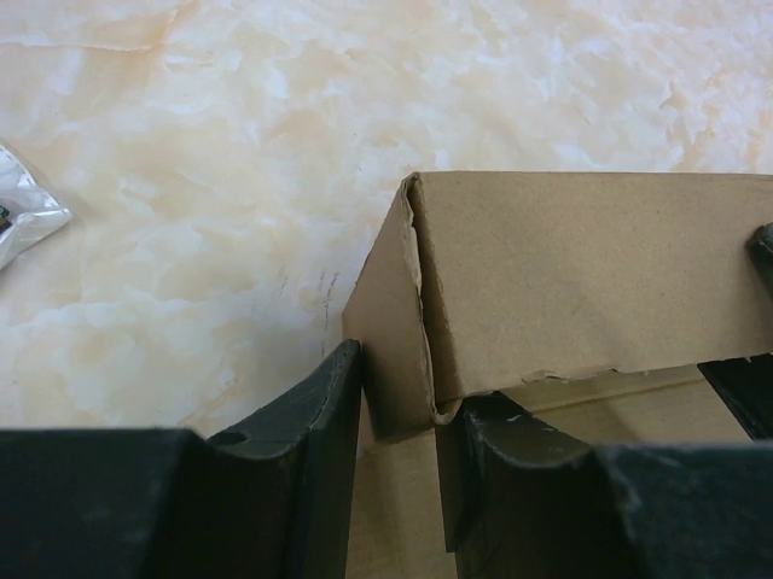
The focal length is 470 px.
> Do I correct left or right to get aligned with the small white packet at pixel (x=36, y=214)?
left
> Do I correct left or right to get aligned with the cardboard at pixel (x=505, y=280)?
right
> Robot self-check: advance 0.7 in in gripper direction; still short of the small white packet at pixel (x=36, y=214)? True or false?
True
